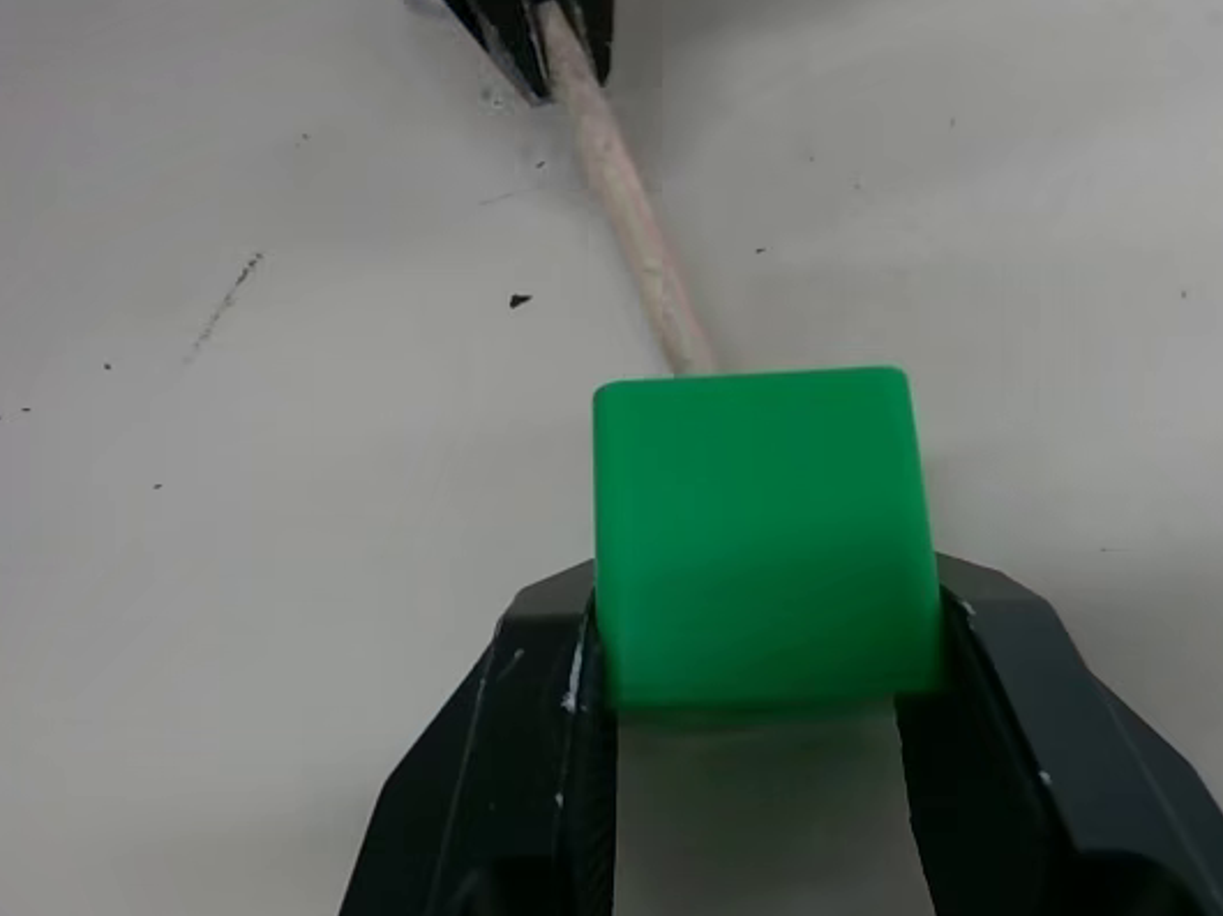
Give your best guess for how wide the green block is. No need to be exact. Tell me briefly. A grasp on the green block requires a jaw opening of about 0.03 m.
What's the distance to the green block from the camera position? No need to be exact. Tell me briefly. The green block lies at roughly 0.07 m from the camera.
